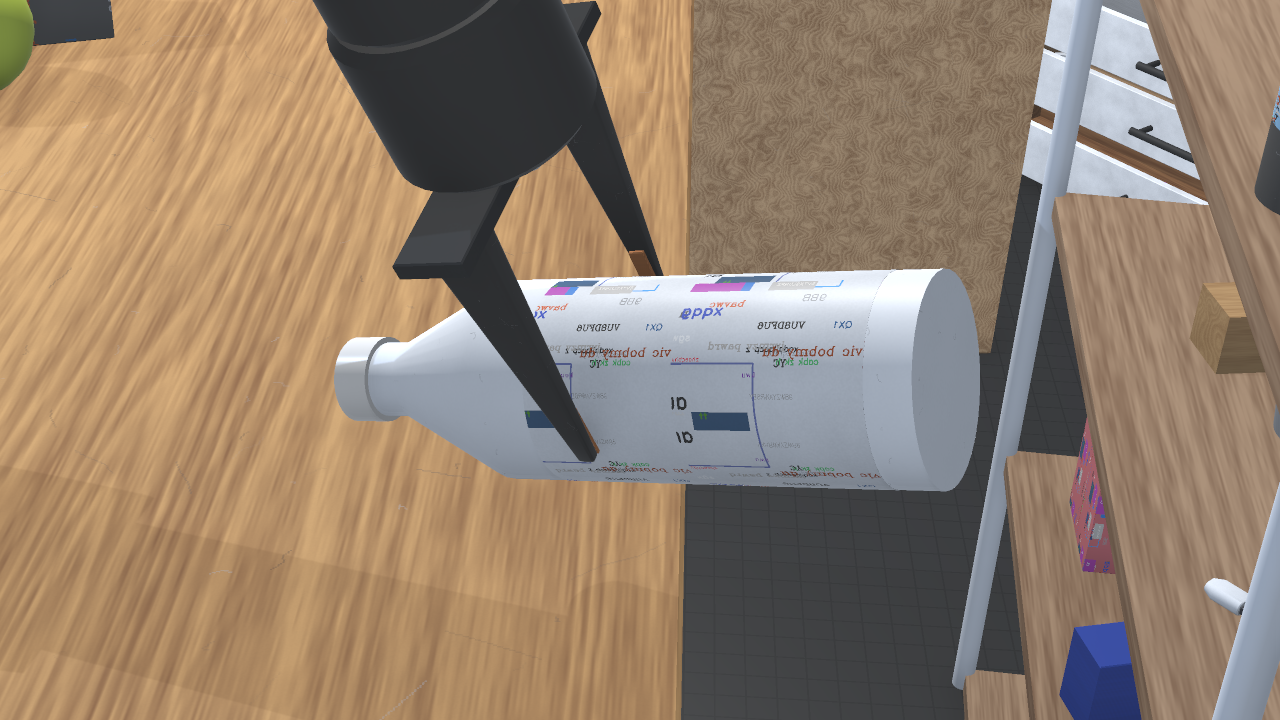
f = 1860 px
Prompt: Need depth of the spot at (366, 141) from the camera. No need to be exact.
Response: That's 40 inches.

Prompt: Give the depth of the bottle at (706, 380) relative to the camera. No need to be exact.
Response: 22 inches.

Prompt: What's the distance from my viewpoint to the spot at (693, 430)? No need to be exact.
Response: Roughly 23 inches.

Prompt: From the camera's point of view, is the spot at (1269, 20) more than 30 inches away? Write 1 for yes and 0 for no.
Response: 1

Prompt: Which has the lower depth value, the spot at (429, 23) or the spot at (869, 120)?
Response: It looks like the spot at (429, 23) is nearer.

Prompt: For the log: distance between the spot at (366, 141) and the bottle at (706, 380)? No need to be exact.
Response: They're about 19 inches apart.

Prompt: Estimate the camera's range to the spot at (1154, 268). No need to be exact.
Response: It's about 55 inches away.

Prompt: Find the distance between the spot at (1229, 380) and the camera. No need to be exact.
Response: Roughly 50 inches from the viewpoint.

